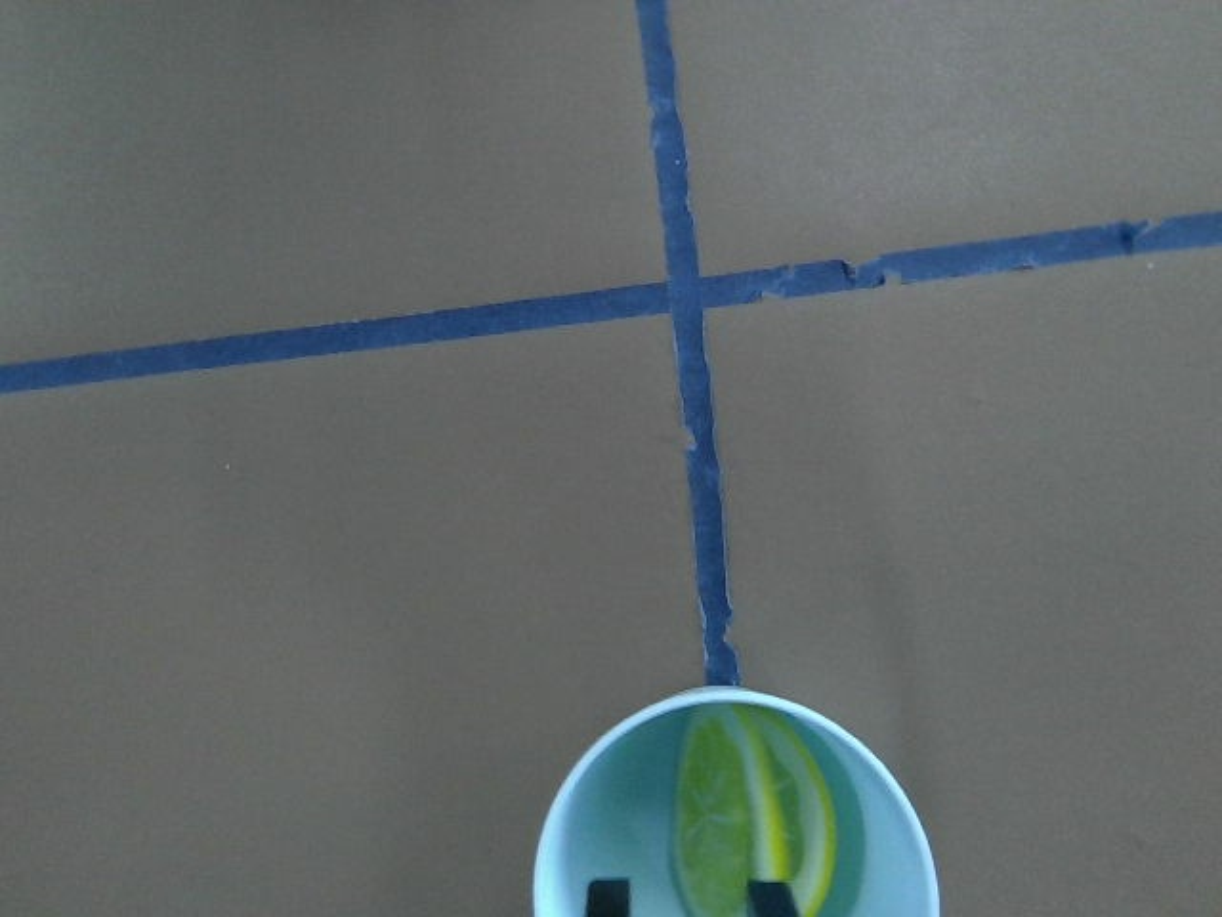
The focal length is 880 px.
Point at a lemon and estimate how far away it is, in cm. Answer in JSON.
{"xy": [753, 801], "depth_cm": 21.9}
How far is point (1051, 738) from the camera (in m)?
0.240
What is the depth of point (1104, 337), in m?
0.250
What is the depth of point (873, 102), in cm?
26.6
